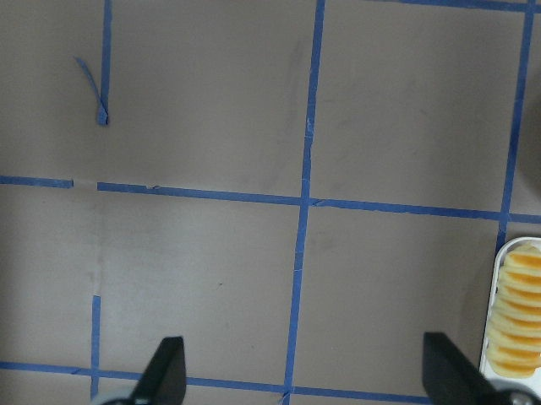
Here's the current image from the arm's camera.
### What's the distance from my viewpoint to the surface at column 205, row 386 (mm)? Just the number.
499

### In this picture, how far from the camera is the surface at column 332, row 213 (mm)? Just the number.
471

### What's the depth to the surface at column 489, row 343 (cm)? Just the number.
46.4

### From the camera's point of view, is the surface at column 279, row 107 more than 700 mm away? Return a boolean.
false

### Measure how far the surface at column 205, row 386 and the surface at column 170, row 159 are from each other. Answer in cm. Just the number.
29.1

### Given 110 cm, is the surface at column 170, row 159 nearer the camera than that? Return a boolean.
true

